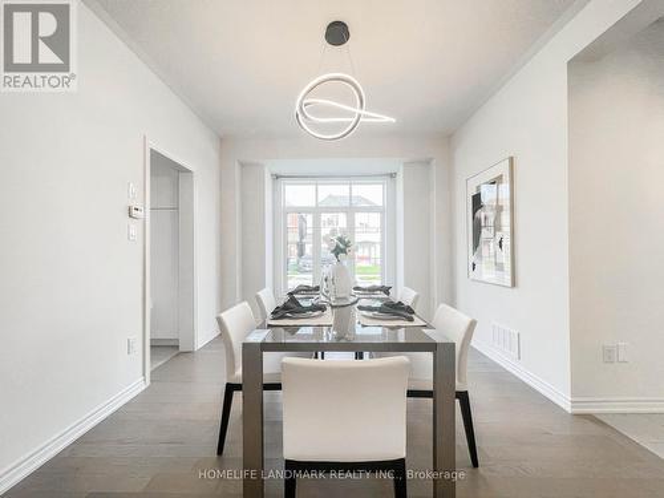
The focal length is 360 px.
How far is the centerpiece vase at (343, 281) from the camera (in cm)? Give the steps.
Opposite edges: (341, 261), (341, 301)
Actual size: about 29.3 cm
Apparent size = 301 - 261 = 40 px
Depth = focal length * actual size / apparent size = 360 * 29.3 / 40 = 263.7 cm
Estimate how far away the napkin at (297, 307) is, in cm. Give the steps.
Opposite edges: (271, 311), (326, 308)
Actual size: about 32.2 cm
Apparent size = sqrt((326 - 271)^2 + (311 - 308)^2) = 55 px
Depth = focal length * actual size / apparent size = 360 * 32.2 / 55 = 210.8 cm
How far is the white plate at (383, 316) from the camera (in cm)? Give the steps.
Opposite edges: (360, 313), (404, 319)
Actual size: about 24.4 cm
Apparent size = sqrt((404 - 360)^2 + (319 - 313)^2) = 44 px
Depth = focal length * actual size / apparent size = 360 * 24.4 / 44 = 199.6 cm
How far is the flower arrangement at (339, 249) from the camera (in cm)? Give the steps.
Opposite edges: (340, 234), (340, 261)
Actual size: about 20.0 cm
Apparent size = 261 - 234 = 27 px
Depth = focal length * actual size / apparent size = 360 * 20.0 / 27 = 266.7 cm
